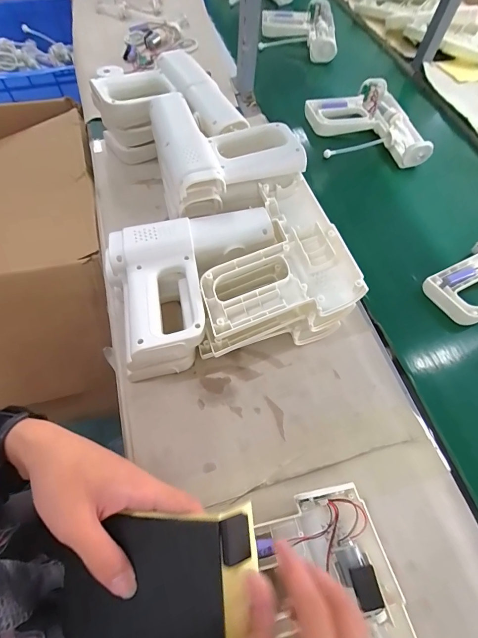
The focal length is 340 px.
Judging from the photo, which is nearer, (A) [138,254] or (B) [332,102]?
(A) [138,254]

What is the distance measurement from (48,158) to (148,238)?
0.48 metres

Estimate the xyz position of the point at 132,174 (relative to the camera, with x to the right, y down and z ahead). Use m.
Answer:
(-0.185, -0.251, 0.595)

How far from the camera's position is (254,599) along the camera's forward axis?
219mm

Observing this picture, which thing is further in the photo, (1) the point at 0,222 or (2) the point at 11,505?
(1) the point at 0,222

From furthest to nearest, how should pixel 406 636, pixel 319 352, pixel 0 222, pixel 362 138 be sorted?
pixel 0 222
pixel 362 138
pixel 319 352
pixel 406 636

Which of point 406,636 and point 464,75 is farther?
point 464,75

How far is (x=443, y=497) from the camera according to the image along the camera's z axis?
1.212ft

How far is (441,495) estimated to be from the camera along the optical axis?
370mm

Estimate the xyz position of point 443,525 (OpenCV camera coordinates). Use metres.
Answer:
(0.212, 0.214, 0.356)

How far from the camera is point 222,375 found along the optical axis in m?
0.43

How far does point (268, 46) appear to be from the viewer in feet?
2.83

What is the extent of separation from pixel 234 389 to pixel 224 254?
172 millimetres

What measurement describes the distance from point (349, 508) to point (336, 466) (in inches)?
1.67

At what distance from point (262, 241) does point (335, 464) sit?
0.28 m

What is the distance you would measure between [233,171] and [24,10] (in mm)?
1016

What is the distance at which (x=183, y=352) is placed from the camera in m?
0.40

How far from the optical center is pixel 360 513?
34.2 cm

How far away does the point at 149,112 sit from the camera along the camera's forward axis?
1.768 ft

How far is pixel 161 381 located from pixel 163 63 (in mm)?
506

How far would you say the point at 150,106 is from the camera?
52.9 centimetres

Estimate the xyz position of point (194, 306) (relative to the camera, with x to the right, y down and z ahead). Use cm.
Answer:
(-5.1, -1.4, 39.2)

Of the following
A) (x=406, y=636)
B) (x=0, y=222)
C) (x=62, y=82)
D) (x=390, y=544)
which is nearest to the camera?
(x=406, y=636)
